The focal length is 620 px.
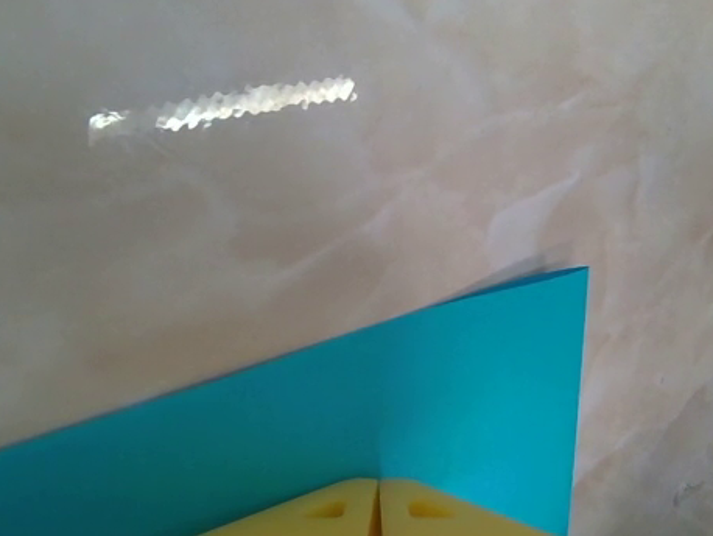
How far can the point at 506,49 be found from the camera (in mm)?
86

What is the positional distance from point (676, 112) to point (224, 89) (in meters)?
0.087

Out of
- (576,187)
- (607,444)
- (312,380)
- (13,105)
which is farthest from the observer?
(607,444)

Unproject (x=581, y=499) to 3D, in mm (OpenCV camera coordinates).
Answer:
(47, 49, 126)

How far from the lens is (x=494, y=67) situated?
0.085 metres

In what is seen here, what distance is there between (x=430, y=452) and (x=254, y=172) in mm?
53

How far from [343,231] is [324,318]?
0.012 m

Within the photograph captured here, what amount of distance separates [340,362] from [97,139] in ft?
0.132

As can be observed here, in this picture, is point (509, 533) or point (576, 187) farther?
point (576, 187)

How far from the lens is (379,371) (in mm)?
86

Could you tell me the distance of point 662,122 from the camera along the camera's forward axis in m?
0.111

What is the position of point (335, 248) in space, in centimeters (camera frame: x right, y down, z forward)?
(-0.3, -0.2, 7.8)

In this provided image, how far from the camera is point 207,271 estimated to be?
0.227 feet

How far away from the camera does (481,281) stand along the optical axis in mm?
94

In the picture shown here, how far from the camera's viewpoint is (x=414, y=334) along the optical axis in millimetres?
88

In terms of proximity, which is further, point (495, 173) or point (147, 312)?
point (495, 173)

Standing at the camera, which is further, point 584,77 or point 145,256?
point 584,77

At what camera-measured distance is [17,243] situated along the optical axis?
58mm

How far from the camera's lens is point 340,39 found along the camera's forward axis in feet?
0.234

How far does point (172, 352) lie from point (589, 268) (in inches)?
2.89

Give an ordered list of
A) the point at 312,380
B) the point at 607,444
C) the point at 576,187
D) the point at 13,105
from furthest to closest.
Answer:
the point at 607,444, the point at 576,187, the point at 312,380, the point at 13,105

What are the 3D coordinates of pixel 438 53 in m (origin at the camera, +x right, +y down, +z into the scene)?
(0.011, -0.028, 0.080)
